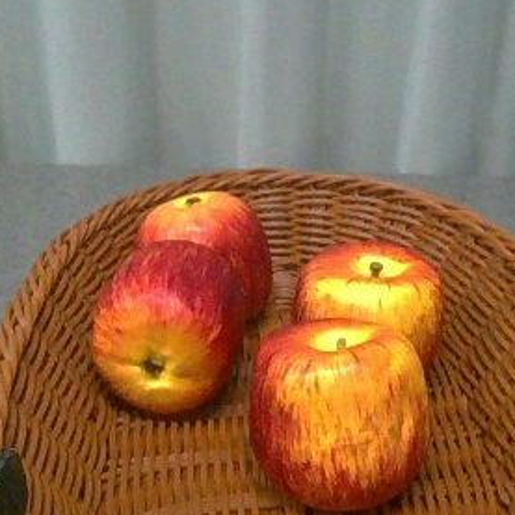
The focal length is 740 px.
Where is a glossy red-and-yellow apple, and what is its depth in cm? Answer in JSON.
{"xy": [218, 220], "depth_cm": 36.5}
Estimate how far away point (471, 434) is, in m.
0.326
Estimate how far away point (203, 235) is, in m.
0.355
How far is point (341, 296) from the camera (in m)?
0.318
